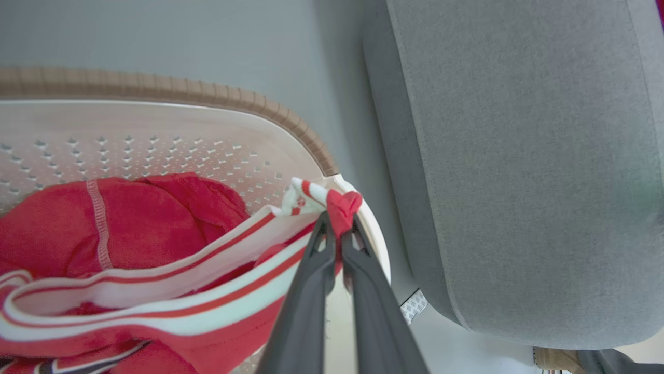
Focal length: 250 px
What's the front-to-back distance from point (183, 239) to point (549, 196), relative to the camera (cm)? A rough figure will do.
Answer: 5
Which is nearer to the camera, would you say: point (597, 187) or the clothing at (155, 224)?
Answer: clothing at (155, 224)
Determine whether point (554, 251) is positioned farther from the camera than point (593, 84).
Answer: yes
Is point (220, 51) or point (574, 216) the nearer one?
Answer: point (574, 216)
